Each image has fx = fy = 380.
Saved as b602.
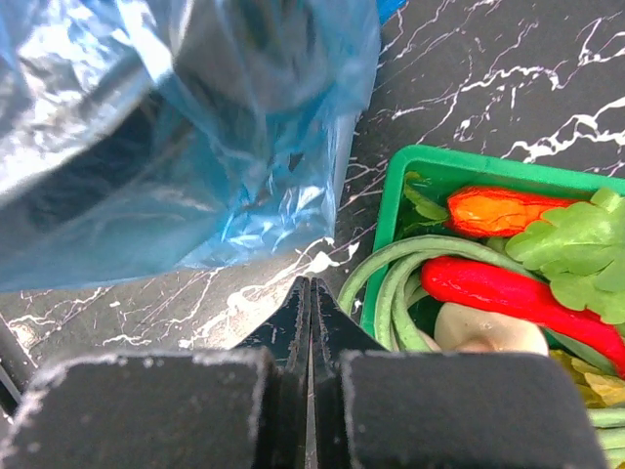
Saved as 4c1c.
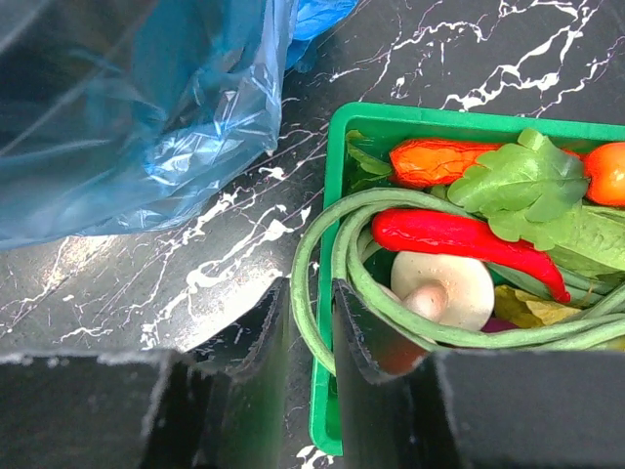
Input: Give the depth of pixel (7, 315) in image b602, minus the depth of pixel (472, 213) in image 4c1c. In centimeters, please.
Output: 5.1 centimeters.
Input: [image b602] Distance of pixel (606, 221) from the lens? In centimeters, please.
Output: Approximately 24.7 centimeters.
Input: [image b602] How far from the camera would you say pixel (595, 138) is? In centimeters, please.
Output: Approximately 31.0 centimeters.
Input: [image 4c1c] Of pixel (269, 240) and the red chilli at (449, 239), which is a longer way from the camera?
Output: Pixel (269, 240).
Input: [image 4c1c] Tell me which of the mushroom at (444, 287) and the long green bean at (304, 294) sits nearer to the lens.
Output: The long green bean.
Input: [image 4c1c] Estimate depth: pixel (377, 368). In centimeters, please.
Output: Approximately 6.8 centimeters.
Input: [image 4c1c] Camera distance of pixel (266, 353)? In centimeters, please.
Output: Approximately 9.4 centimeters.
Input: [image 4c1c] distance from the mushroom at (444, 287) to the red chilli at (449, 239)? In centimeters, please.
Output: Approximately 4.0 centimeters.
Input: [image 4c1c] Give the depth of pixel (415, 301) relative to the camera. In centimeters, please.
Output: Approximately 25.8 centimeters.
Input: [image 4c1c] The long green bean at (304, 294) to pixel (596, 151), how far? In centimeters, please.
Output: Approximately 23.0 centimeters.
